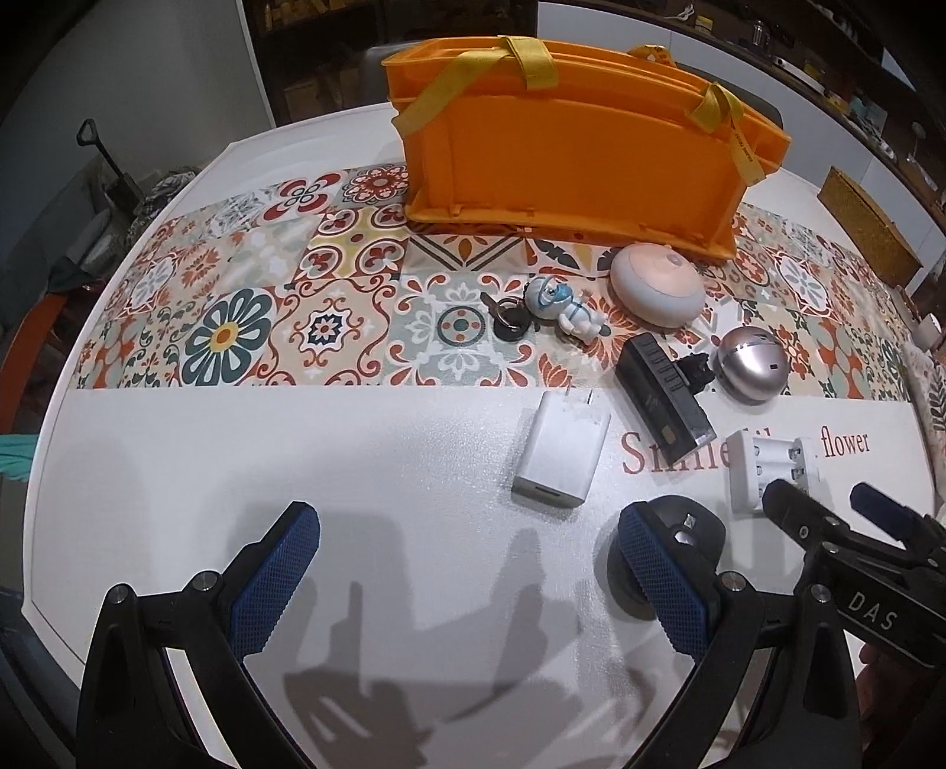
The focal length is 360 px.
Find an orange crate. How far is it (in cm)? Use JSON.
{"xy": [602, 156], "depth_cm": 19.7}
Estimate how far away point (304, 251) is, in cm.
27.3
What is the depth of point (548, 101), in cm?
16.2
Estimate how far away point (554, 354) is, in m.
0.215
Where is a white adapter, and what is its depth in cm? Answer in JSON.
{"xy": [569, 425], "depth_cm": 16.9}
